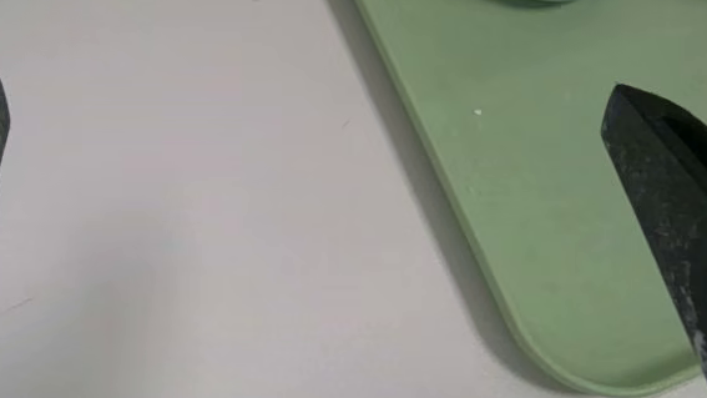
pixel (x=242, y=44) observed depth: 29.5 centimeters
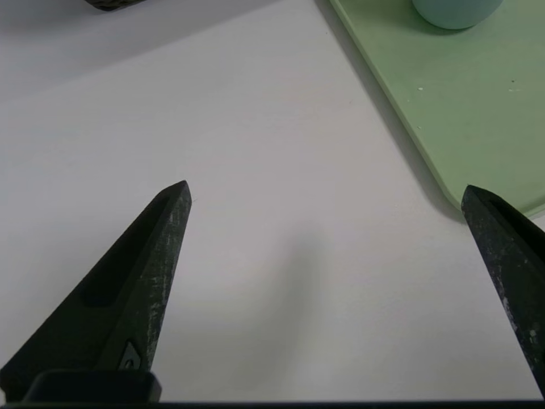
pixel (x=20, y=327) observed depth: 22.3 centimeters
